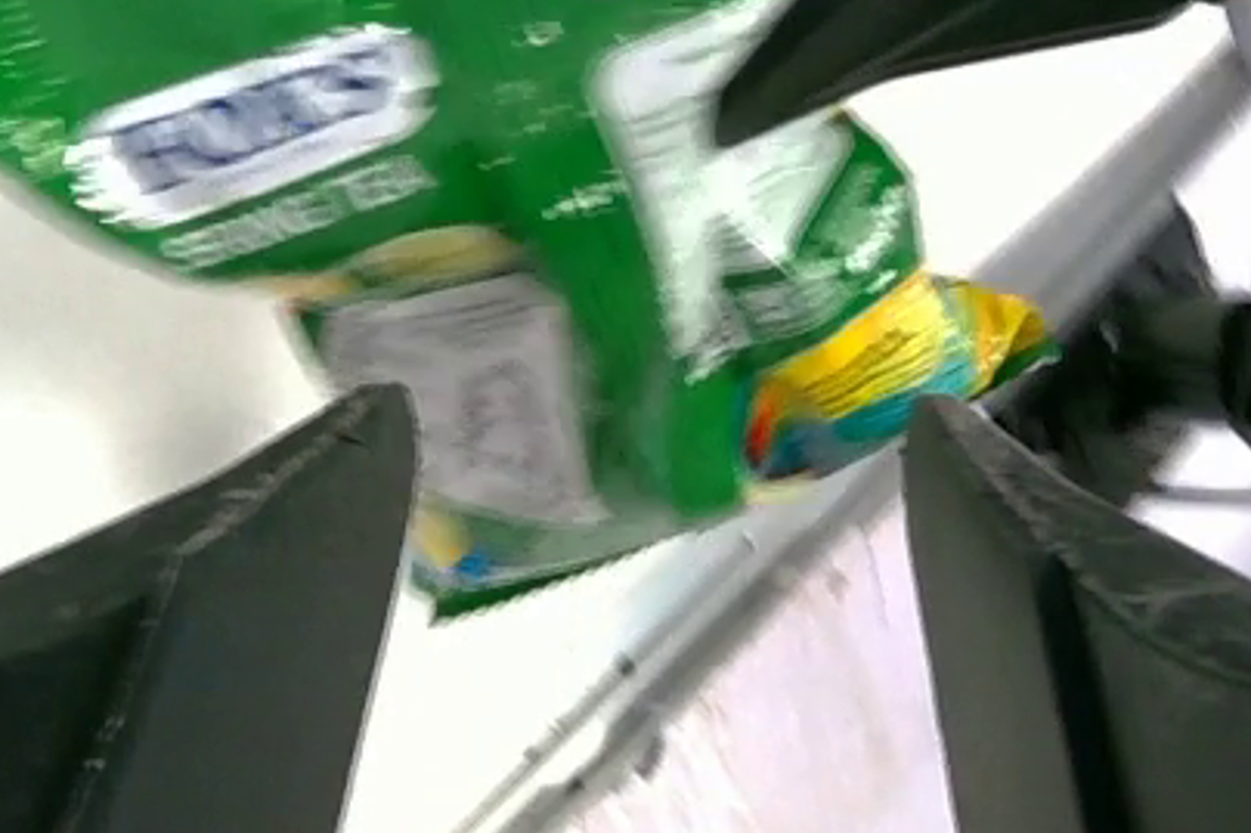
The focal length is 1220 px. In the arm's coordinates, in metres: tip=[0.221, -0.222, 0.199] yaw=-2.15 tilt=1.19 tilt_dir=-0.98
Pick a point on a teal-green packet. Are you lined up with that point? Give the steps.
Teal-green packet: at (388, 66)
Spot straight below the gripper: (511, 422)
Error right in the picture ≈ -0.032 m
Error up in the picture ≈ 0.040 m
Picture right, in the arm's axes = (cos(yaw), sin(yaw)) = (cos(-2.15), sin(-2.15)) = (-0.547, -0.837)
Picture up, in the arm's axes = (-sin(yaw), cos(yaw)) = (0.837, -0.547)
Move = error right × picture right + error up × picture up = -0.032 × (-0.547, -0.837) + 0.040 × (0.837, -0.547) = (0.051, 0.005) m
Target = tip + move = (0.221, -0.222) + (0.051, 0.005) = (0.272, -0.217) m
Length of the move = √(0.051² + 0.005²) = 0.051 m
Lined up (within 0.02 m)? 0.051 ≥ 0.02, so no
